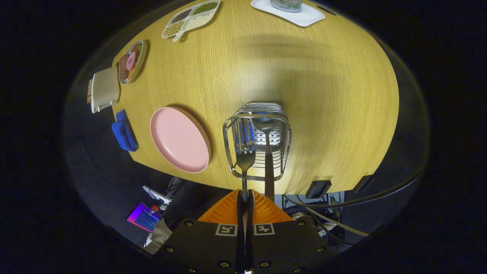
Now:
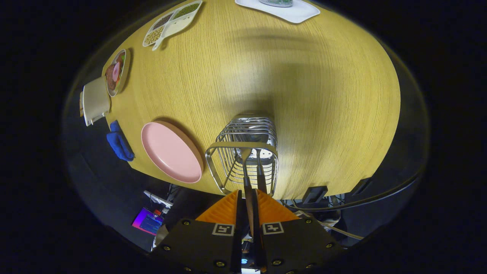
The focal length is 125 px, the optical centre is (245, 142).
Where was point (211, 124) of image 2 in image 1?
[223, 111]
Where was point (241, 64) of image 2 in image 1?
[256, 58]
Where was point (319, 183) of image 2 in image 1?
[323, 177]
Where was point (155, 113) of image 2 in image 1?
[168, 101]
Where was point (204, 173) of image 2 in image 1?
[211, 163]
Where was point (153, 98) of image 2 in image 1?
[168, 86]
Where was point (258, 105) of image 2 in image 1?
[270, 97]
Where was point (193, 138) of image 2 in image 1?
[203, 125]
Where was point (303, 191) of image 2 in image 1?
[306, 186]
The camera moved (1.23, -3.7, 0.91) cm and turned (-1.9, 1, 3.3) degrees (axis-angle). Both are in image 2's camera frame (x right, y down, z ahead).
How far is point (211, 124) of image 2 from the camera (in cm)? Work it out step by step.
In image 1: (223, 111)
Lens distortion: too large to triangulate
Depth by eye ≈ 23.0 cm
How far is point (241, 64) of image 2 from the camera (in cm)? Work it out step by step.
In image 1: (256, 58)
Lens distortion: too large to triangulate
Depth by eye ≈ 15.8 cm
